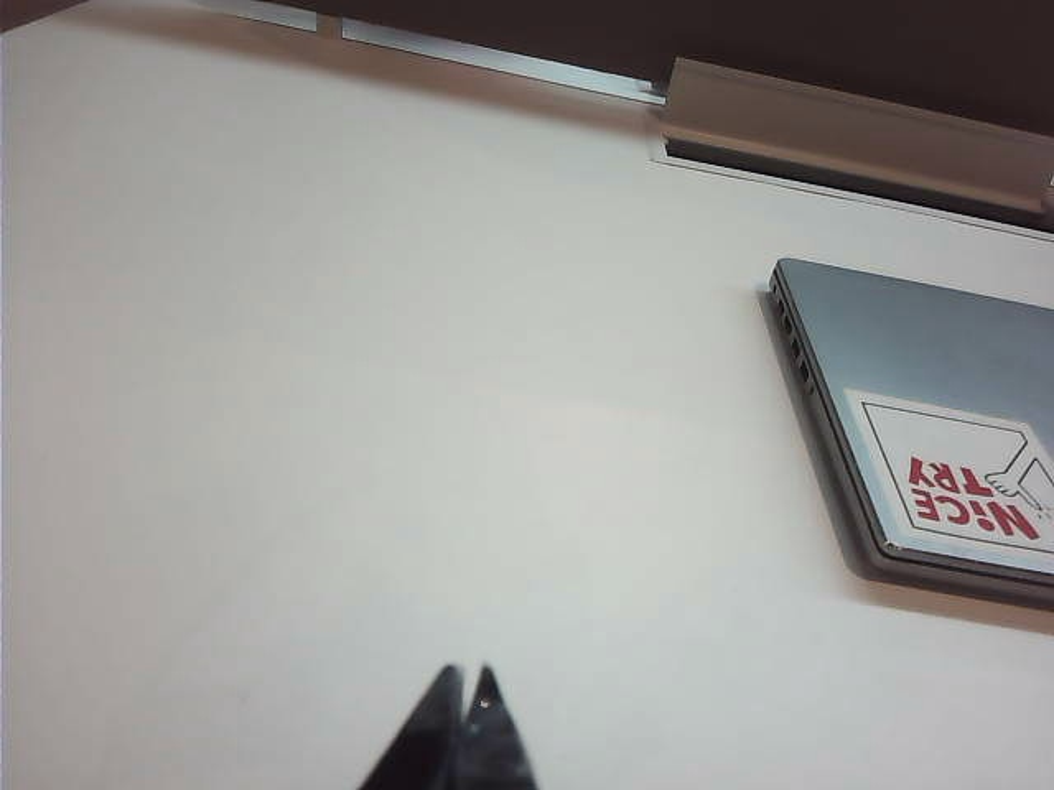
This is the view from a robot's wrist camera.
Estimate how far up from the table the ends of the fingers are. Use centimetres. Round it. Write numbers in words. Twelve centimetres
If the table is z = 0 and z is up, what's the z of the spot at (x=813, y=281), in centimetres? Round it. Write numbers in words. Two centimetres
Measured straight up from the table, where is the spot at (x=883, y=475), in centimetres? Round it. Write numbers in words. Two centimetres
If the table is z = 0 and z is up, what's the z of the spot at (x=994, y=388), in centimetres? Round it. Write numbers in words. Two centimetres
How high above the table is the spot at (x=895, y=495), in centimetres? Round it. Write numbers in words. Two centimetres
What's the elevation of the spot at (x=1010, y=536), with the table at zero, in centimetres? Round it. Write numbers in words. Two centimetres
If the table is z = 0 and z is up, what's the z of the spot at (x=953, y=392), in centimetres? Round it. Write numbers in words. Two centimetres
